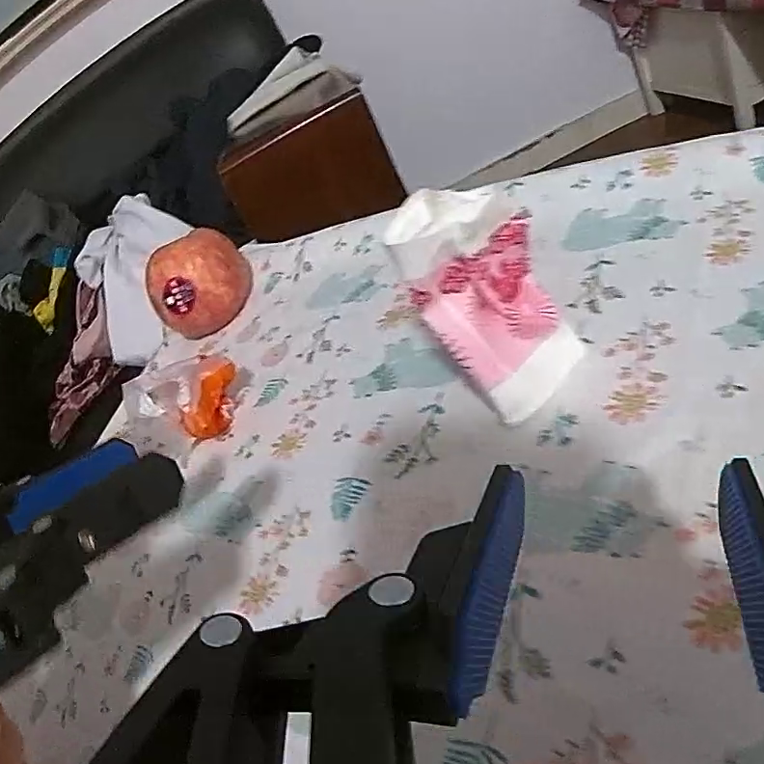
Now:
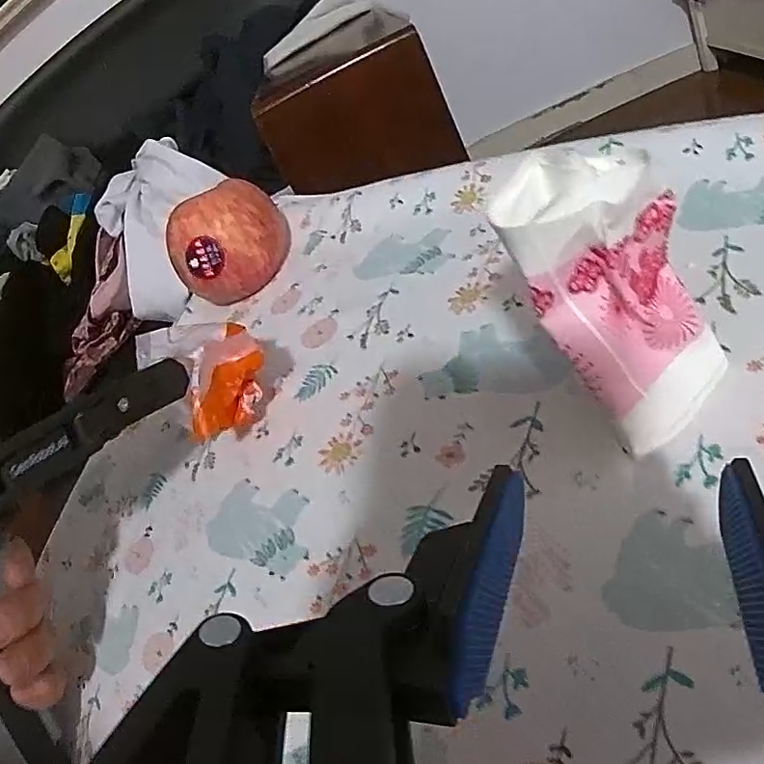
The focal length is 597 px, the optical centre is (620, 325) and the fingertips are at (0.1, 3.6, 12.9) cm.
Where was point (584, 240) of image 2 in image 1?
[448, 252]
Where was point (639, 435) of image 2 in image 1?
[509, 408]
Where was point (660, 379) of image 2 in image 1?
[526, 363]
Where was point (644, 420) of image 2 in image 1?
[513, 395]
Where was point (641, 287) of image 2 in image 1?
[501, 289]
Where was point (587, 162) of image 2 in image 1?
[450, 196]
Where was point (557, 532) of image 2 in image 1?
[447, 487]
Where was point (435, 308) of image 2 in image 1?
[367, 328]
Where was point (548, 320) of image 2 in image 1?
[427, 315]
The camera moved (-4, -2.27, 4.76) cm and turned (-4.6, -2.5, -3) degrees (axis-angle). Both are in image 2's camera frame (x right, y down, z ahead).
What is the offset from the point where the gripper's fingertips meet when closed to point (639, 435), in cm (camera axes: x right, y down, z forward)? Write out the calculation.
Match in image 1: (509, 408)
Lens distortion: small
Corrected for the turn = (509, 408) rotated by (4.6, 2.5, 3) degrees = (534, 354)
Shift in x = 534 - 639 = -105 px
Pixels from centre = 534 - 620 = -86 px
Depth = (focal length × move right - pixels from centre × move ahead) / shift = (597 × (-4) - (-86) × 4.76) / (-105) = (-2388 - (-409.36)) / (-105) = -1978.64 / (-105) = 18.8 cm
Right of the camera = (x - centre x) × depth / focal length = (639 - 620) × 18.8 / 597 = 0.6 cm
Down from the camera = (y - centre y) × depth / focal length = (435 - 325) × 18.8 / 597 = 3.5 cm
Offset = (right, down, depth) - fingertips = (0.6, 3.5, 18.8) - (0.1, 3.6, 12.9) = (0.5, -0.1, 5.9) cm
Between the fingers? no
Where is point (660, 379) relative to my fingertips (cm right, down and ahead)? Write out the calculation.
Match in image 1: (526, 363)
Lens distortion: small
Corrected for the turn = (526, 363) rotated by (4.6, 2.5, 3) degrees = (552, 311)
Shift in x = 552 - 660 = -108 px
Pixels from centre = 552 - 620 = -68 px
Depth = (focal length × move right - pixels from centre × move ahead) / shift = (597 × (-4) - (-68) × 4.76) / (-108) = (-2388 - (-323.68)) / (-108) = -2064.32 / (-108) = 19.1 cm
Right of the camera = (x - centre x) × depth / focal length = (660 - 620) × 19.1 / 597 = 1.3 cm
Down from the camera = (y - centre y) × depth / focal length = (379 - 325) × 19.1 / 597 = 1.7 cm
Offset = (right, down, depth) - fingertips = (1.3, 1.7, 19.1) - (0.1, 3.6, 12.9) = (1.2, -1.9, 6.2) cm
Between the fingers? no
